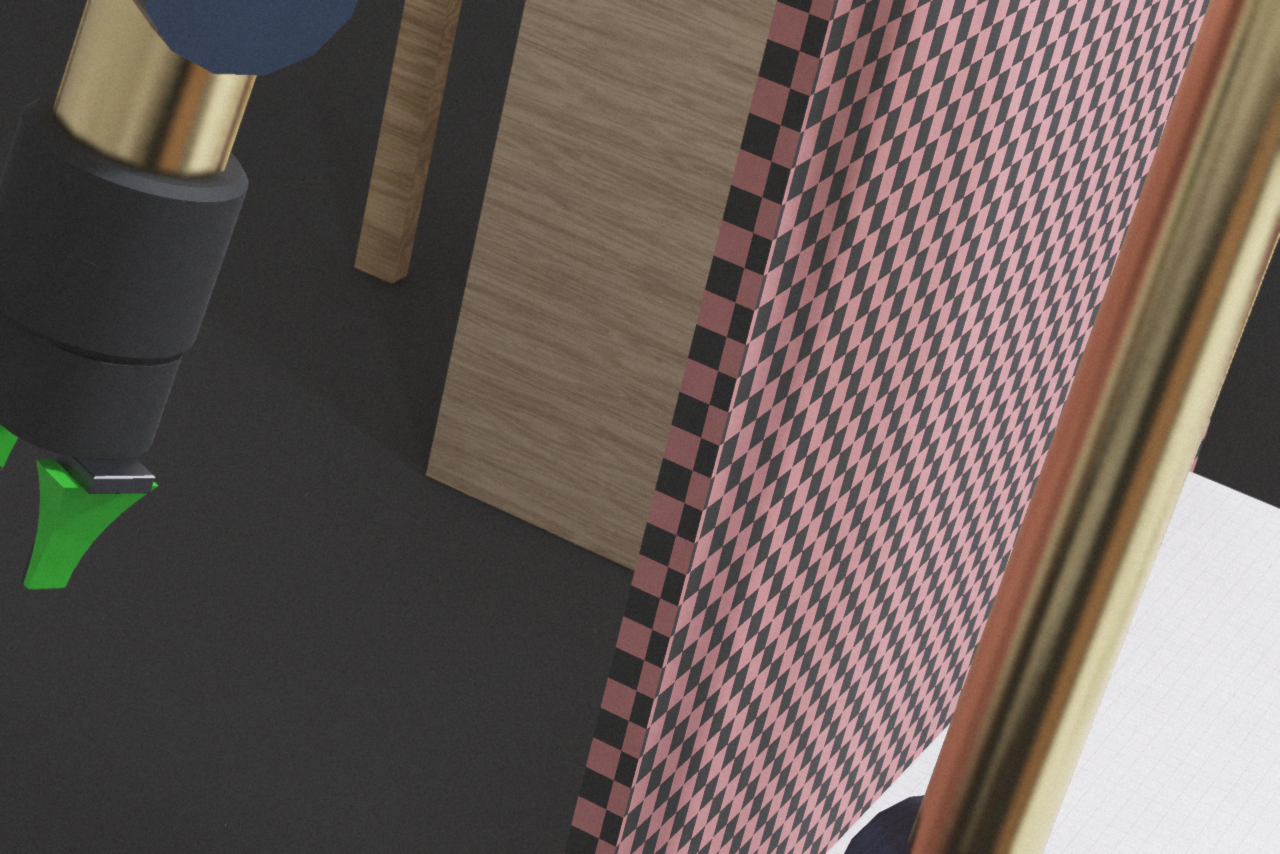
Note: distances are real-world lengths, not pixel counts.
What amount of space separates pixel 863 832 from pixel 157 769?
4.702 ft

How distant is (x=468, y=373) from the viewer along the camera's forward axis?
305.9 centimetres

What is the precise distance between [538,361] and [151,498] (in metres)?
0.399

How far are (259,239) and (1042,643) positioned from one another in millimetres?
2488

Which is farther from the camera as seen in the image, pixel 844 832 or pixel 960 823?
pixel 844 832

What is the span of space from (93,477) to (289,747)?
1787 millimetres

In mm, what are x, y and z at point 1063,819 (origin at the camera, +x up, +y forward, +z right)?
(-200, 1560, 215)

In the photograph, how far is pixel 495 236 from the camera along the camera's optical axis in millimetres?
2993

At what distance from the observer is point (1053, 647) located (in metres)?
1.150

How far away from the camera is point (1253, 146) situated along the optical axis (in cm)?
106.3

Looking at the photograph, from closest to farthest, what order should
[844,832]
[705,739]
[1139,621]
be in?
[705,739] → [844,832] → [1139,621]

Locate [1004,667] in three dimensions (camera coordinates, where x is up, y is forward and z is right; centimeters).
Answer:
(-9.1, 116.2, 13.8)

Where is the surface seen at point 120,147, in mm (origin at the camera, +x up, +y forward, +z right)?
(78, 861, -146)

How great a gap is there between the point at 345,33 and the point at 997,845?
3.139 m

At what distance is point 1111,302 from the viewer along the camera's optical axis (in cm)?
110.9

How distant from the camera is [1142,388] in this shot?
1104 millimetres

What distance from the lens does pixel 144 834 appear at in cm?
249.0

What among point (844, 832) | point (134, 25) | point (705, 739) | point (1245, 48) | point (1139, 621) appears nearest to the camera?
point (134, 25)

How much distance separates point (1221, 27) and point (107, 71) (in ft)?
1.333

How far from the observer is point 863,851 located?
1.230 m

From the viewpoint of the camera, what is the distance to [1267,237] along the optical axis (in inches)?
42.72

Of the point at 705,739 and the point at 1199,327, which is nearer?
the point at 1199,327
